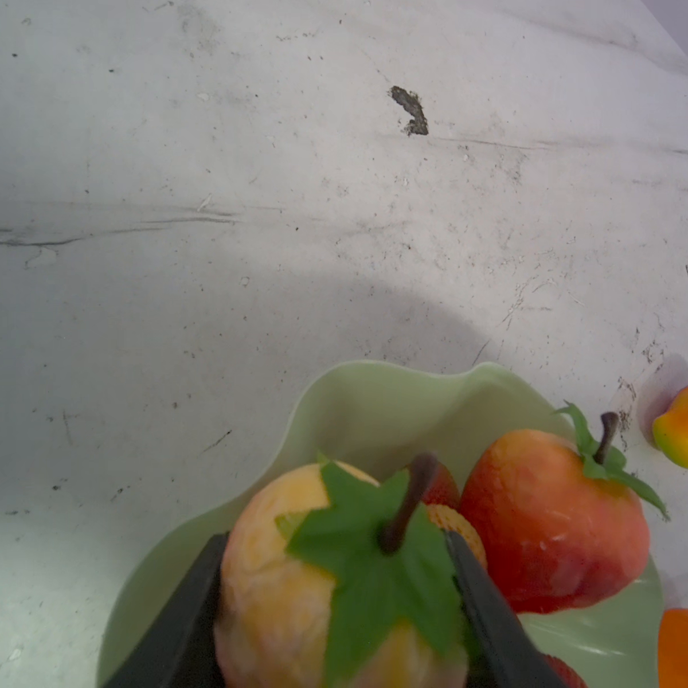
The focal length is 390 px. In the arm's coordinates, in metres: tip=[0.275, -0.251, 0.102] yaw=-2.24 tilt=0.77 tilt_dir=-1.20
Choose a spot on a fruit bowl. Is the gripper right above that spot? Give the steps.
Fruit bowl: at (378, 411)
Spot straight below the gripper: (334, 563)
Gap right in the picture: about 0.035 m
Gap up in the picture: about 0.034 m
Picture right, in the arm's axes = (cos(yaw), sin(yaw)) = (cos(-2.24), sin(-2.24)) = (-0.620, -0.784)
Picture up, in the arm's axes = (-sin(yaw), cos(yaw)) = (0.784, -0.620)
Move = gap right * picture right + gap up * picture up = 0.035 * (-0.620, -0.784) + 0.034 * (0.784, -0.620) = (0.005, -0.049) m
Target = tip + move = (0.275, -0.251) + (0.005, -0.049) = (0.280, -0.300) m
Distance to move = sqrt(0.005^2 + (-0.049)^2) = 0.049 m
Lined up (within 0.02 m)? 0.049 >= 0.02, so no
